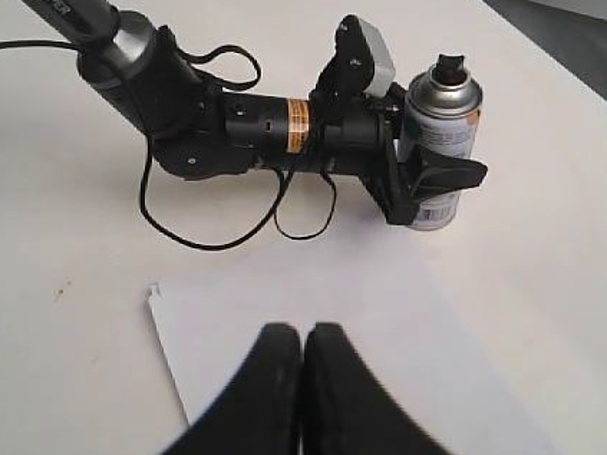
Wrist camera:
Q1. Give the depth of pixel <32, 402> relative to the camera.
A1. approx. 0.527 m

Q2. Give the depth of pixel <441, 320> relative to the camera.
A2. approx. 0.573 m

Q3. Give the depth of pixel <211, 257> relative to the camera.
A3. approx. 0.612 m

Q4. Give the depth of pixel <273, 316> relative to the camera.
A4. approx. 0.574 m

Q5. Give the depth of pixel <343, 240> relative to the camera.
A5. approx. 0.626 m

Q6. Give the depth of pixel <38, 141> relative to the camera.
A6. approx. 0.702 m

